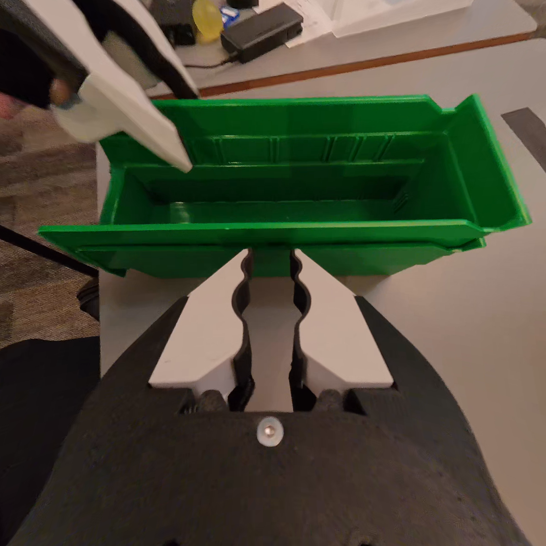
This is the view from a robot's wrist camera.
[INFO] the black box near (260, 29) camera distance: 36cm.
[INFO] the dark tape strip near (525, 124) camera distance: 33cm.
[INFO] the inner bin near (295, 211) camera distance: 25cm.
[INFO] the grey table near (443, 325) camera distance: 24cm.
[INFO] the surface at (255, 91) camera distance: 35cm.
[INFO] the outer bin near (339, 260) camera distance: 19cm.
